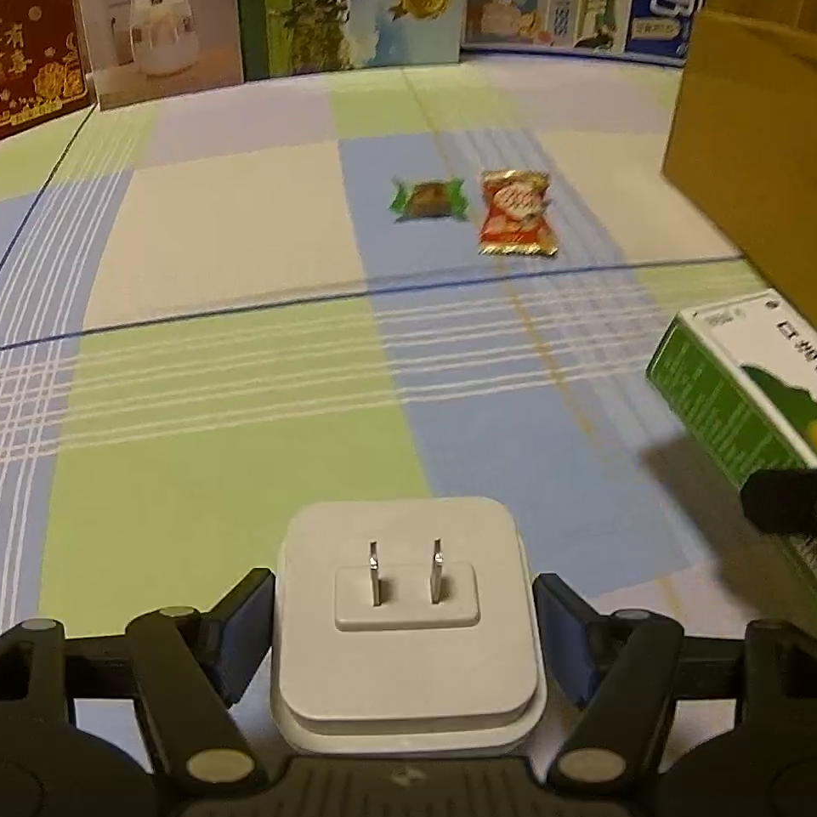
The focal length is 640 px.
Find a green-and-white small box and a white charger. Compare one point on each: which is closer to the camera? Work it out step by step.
Green-and-white small box: at (765, 395), depth ≈ 16.7 cm
White charger: at (406, 644), depth ≈ 12.0 cm
Comparison: 12.0 < 16.7
Answer: white charger
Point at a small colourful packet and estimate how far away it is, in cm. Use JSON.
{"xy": [515, 226], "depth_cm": 32.4}
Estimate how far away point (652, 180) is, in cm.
39.2
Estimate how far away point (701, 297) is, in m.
0.311
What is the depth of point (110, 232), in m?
0.335
